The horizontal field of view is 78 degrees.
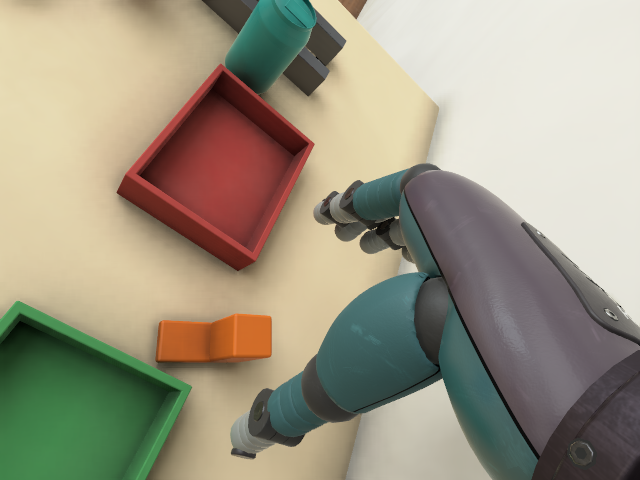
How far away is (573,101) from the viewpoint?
1.148 feet

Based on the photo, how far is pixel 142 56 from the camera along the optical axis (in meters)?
0.31

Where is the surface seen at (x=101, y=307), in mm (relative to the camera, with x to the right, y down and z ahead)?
(-133, 41, 241)

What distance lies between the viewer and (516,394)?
70 millimetres

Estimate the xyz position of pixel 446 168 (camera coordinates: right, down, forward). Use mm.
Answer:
(145, -82, 453)

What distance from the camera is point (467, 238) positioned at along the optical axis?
0.10 m

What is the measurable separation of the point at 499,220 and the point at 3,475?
0.25m

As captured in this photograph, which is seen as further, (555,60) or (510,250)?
(555,60)

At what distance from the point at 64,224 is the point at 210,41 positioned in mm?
210

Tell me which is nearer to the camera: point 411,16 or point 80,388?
point 80,388

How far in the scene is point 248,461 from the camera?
26.5 centimetres

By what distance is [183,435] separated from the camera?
246mm

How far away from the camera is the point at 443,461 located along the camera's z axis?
0.815ft

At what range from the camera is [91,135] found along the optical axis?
0.881ft

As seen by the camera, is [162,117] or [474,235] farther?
[162,117]

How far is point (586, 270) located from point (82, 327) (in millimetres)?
308

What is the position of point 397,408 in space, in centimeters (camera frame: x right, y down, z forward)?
(5.9, 12.9, 30.3)

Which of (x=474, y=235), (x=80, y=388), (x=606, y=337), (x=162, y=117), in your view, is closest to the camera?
(x=606, y=337)

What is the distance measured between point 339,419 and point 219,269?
0.19 metres

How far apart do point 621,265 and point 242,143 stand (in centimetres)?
28.0

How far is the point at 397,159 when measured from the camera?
18.41 inches

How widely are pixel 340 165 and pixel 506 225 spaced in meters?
0.31

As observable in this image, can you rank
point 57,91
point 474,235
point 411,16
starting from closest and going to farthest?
point 474,235 < point 57,91 < point 411,16
